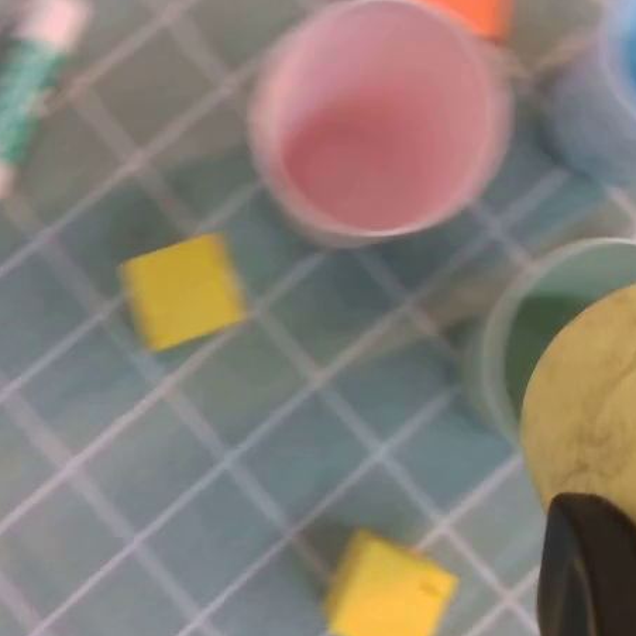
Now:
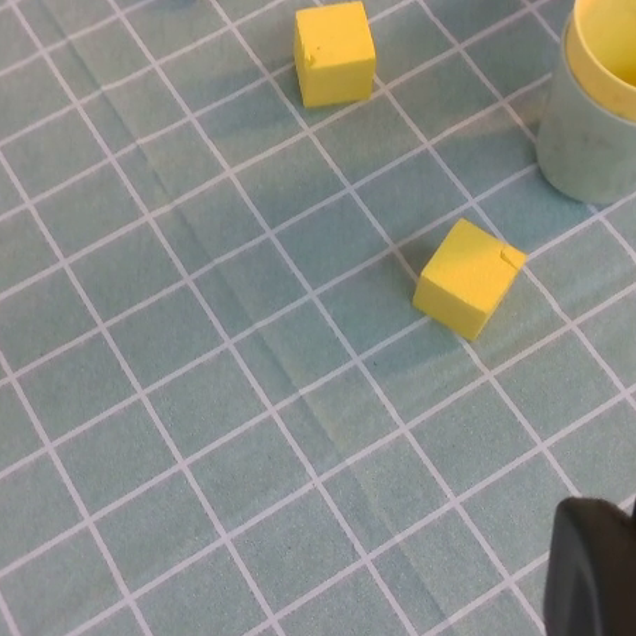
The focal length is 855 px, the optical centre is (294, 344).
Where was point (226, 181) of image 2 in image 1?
[65, 482]
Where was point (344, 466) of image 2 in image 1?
out of view
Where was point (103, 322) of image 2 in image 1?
out of view
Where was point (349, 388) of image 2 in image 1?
out of view
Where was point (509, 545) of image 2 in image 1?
out of view
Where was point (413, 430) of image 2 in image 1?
out of view
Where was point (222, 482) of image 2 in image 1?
out of view
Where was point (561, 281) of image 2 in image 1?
[494, 544]
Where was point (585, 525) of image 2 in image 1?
on the gripper
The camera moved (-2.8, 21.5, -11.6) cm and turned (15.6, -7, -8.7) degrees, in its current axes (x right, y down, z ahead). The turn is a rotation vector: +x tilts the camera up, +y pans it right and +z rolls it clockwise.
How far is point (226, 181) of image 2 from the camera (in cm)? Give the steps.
Same point in image 1: (65, 482)
Lens distortion: small
With the camera's turn undone = (65, 482) rotated by (-15.6, 7, 8.7) degrees = (123, 698)
Shift in y = 698 - 181 = 517 px
Pixels from centre = 698 - 344 = 354 px
Depth = (focal length * move down - pixels from centre * move ahead) / shift = (855 * 21.5 - 354 * (-11.6)) / 517 = (18382.5 - (-4106.4)) / 517 = 22488.9 / 517 = 43.5 cm
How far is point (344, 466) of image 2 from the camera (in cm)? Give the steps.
Same point in image 1: out of view, so can't triangulate
Depth by eye ≈ 38.9 cm
